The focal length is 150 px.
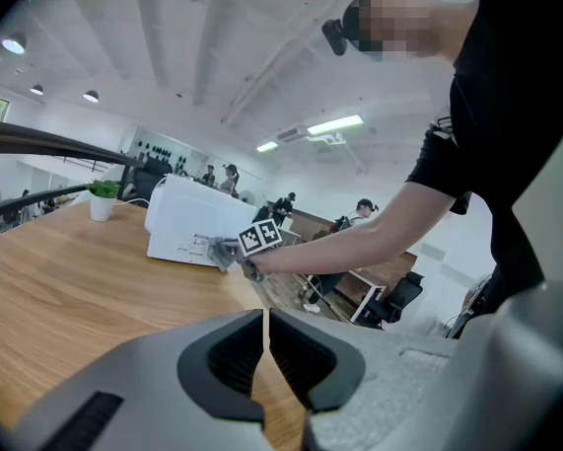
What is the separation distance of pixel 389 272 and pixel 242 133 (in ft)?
19.69

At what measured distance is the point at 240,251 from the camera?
0.38 metres

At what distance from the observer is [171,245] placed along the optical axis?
1.212 feet

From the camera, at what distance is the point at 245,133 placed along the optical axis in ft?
15.89

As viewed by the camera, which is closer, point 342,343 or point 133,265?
point 342,343

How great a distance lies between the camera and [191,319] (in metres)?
0.25

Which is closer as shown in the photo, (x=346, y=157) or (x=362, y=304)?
(x=362, y=304)

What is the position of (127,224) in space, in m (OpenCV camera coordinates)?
(-0.637, -0.013, 0.441)

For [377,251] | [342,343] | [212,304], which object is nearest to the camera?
[342,343]

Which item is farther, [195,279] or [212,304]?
[195,279]

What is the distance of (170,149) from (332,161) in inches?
216.94

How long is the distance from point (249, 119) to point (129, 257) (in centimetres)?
494.8

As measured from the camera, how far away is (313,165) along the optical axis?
4.55 metres

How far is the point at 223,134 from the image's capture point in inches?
184.67

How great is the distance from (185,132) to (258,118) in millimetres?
2573

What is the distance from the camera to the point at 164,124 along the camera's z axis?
3544 millimetres

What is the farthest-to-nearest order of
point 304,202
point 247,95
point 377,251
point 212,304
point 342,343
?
point 304,202 > point 247,95 > point 212,304 > point 377,251 > point 342,343

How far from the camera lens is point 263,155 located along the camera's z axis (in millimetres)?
5369

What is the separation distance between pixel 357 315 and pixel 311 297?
2.731ft

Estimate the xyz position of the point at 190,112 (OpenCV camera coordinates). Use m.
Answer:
(-2.937, -3.853, 3.840)

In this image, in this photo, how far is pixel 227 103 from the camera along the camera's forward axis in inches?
137.22

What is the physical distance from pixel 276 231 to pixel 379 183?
3.59 metres

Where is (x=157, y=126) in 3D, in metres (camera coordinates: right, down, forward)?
(-3.952, -3.326, 3.446)
